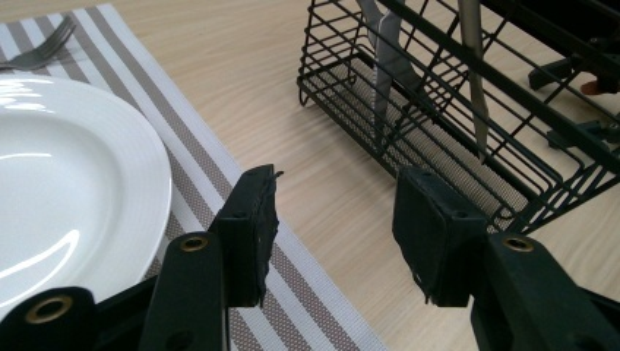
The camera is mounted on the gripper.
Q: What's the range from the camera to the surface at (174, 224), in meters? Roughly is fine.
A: 0.22m.
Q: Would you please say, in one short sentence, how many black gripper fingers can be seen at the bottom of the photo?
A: There are two black gripper fingers.
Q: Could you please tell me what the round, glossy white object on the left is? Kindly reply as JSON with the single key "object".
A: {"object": "plate"}
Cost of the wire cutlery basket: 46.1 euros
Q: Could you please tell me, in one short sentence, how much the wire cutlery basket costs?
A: The wire cutlery basket costs 46.1 euros.
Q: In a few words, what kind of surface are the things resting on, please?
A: A light wood-grain tabletop
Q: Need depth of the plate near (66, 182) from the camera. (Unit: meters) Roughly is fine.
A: 0.22m.
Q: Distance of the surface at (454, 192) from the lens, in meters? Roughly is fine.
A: 0.08m.
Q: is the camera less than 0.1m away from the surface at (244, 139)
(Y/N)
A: N.
